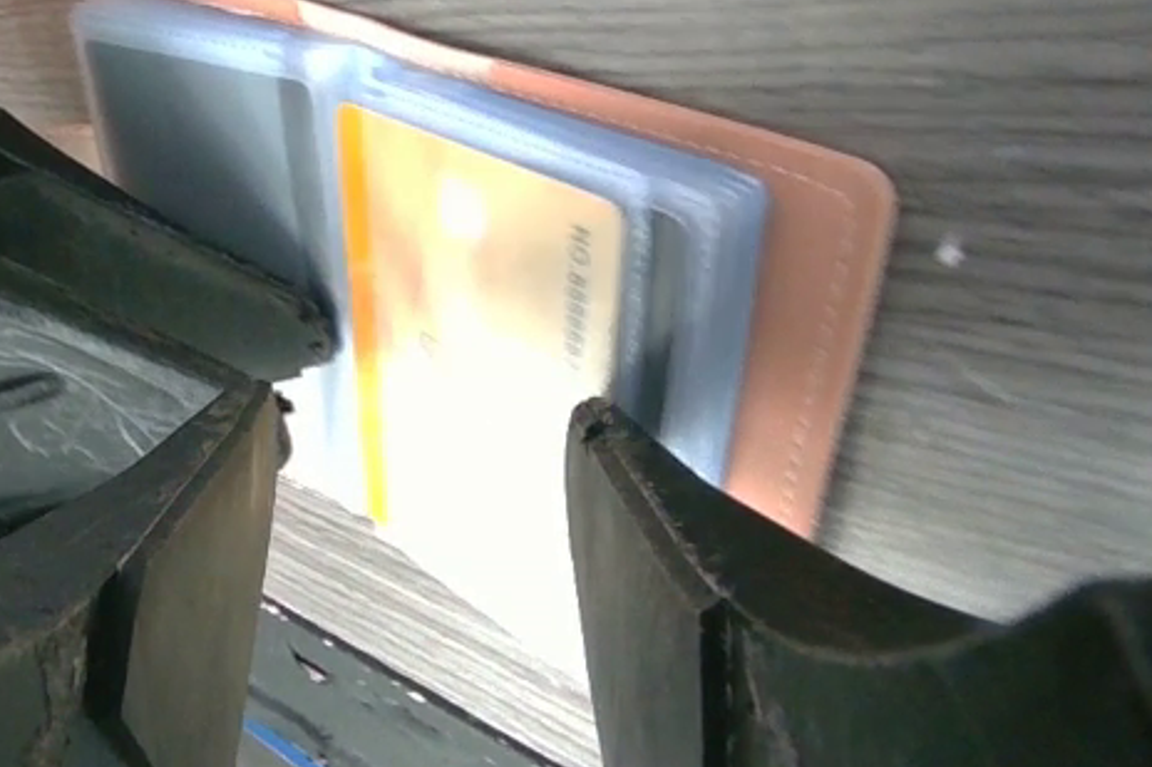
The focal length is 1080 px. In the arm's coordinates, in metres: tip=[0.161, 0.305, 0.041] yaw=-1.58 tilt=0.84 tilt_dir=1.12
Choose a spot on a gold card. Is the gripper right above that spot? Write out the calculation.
Gold card: pixel (485, 246)
Where the gripper would land: (517, 360)
Offset right in the image ≈ -0.006 m
Offset up in the image ≈ 0.018 m
Image right, in the arm's axes = (cos(yaw), sin(yaw)) = (cos(-1.58), sin(-1.58)) = (-0.009, -1.000)
Image up, in the arm's axes = (-sin(yaw), cos(yaw)) = (1.000, -0.009)
Move = offset right × image right + offset up × image up = -0.006 × (-0.009, -1.000) + 0.018 × (1.000, -0.009) = (0.018, 0.006) m
Target = tip + move = (0.161, 0.305) + (0.018, 0.006) = (0.179, 0.311) m
Length of the move = √(0.018² + 0.006²) = 0.019 m
Lined up (within 0.02 m)? 0.019 < 0.02, so yes
